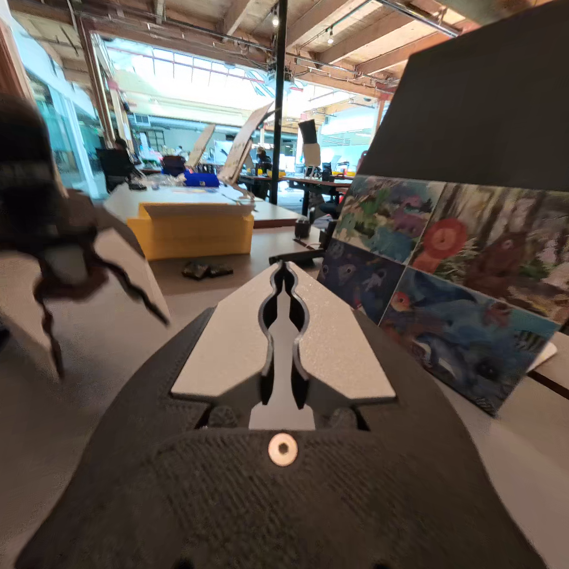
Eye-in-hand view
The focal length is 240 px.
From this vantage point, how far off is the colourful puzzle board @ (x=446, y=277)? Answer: 29 centimetres.
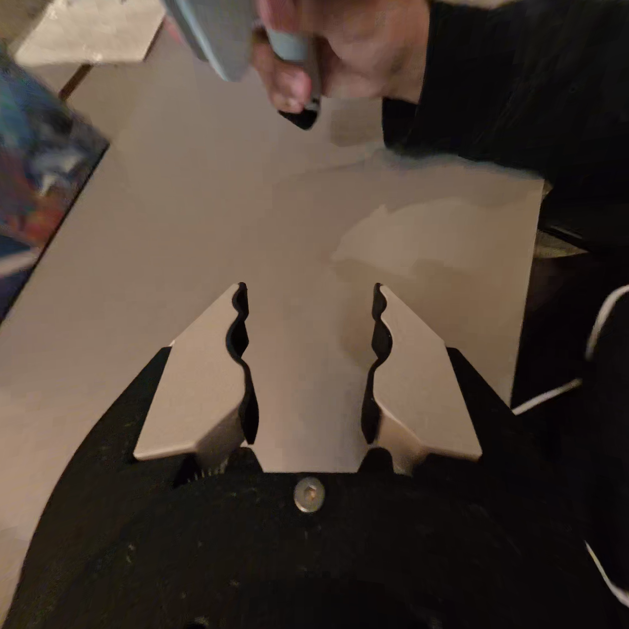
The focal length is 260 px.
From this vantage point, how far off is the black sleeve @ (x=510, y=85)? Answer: 19 centimetres.
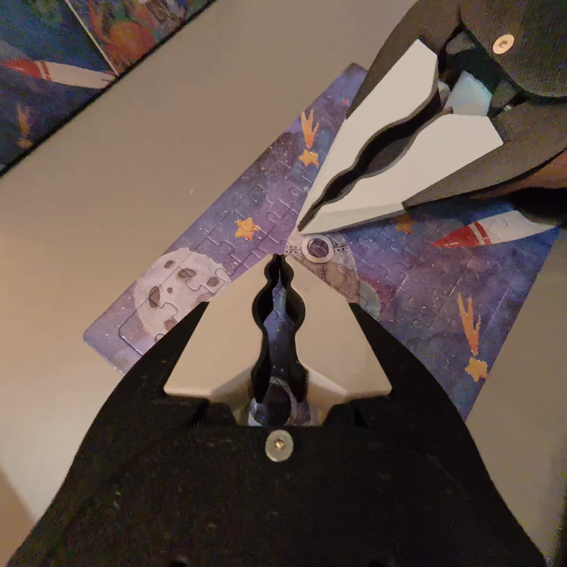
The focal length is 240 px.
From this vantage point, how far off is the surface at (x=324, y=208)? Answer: 14 centimetres.
